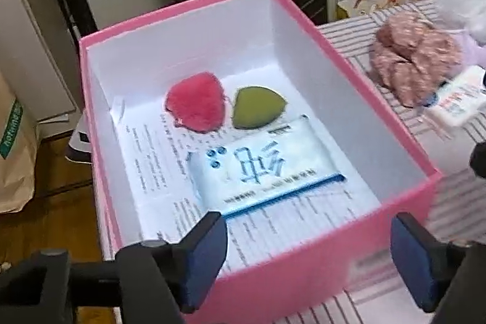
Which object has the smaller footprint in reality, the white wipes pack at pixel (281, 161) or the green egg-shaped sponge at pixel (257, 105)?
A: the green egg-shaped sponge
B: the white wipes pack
A
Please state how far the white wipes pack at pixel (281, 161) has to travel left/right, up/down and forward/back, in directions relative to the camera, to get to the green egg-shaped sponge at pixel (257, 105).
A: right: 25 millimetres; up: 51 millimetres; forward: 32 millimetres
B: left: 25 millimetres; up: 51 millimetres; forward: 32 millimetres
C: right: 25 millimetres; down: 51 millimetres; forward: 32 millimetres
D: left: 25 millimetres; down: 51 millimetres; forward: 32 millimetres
B
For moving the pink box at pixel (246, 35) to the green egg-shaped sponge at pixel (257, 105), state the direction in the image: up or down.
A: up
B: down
B
